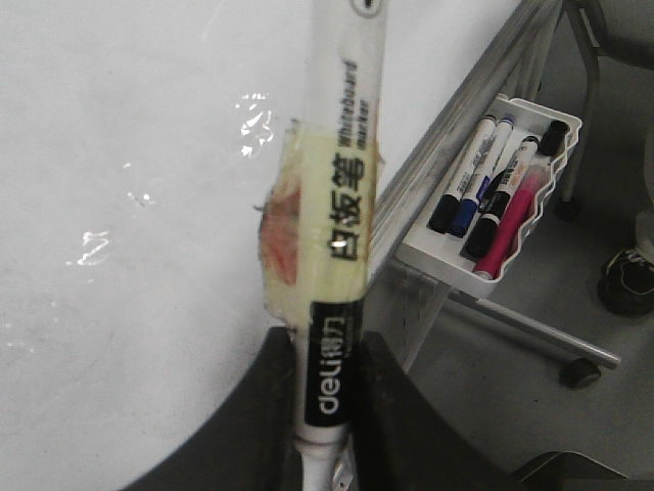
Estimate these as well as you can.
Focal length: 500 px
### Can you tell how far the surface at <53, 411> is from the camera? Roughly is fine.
0.14 m or so.

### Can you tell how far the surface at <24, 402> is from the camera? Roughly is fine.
0.14 m or so.

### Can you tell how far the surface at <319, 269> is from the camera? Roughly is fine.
0.10 m or so.

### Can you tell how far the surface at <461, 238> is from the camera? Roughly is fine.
0.43 m or so.

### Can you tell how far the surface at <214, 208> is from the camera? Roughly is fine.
0.18 m or so.

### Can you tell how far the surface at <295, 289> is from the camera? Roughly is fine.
0.10 m or so.

